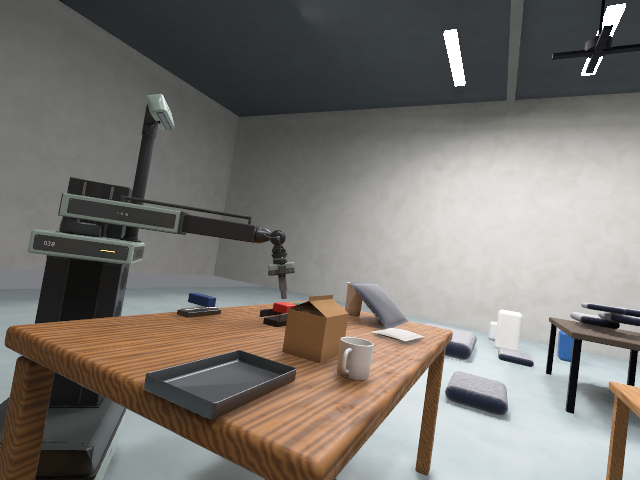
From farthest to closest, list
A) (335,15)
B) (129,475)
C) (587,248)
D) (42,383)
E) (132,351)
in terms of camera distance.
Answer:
1. (587,248)
2. (335,15)
3. (129,475)
4. (42,383)
5. (132,351)

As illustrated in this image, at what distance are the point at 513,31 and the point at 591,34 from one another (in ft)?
4.84

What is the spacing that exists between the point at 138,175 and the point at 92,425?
3.456ft

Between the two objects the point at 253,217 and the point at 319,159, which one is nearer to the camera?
the point at 319,159

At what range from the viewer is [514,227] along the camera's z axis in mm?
7798

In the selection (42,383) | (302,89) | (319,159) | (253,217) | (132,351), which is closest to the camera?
(132,351)

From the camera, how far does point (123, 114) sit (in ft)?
27.16

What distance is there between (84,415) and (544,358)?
639.1 centimetres

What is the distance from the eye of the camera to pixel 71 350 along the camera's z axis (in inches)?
32.52

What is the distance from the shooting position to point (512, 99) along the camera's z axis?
735.4 cm

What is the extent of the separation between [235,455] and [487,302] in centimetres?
830.2

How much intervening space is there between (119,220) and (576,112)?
9.08 meters

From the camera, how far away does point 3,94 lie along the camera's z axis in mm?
6323

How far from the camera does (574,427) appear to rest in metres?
2.95

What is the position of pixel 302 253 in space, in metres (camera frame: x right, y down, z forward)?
(-0.495, 0.382, 10.092)

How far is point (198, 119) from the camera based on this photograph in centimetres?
1023.2

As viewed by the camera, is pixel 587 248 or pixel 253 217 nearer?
pixel 587 248

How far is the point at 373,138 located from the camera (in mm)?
9512

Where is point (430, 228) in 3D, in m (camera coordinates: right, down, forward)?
(2.662, -0.277, 8.593)

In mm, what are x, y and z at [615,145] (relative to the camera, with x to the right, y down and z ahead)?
(5929, -1896, 7159)

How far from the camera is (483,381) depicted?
3.40m

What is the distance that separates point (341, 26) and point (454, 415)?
639.7 cm

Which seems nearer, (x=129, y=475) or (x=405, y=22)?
(x=129, y=475)
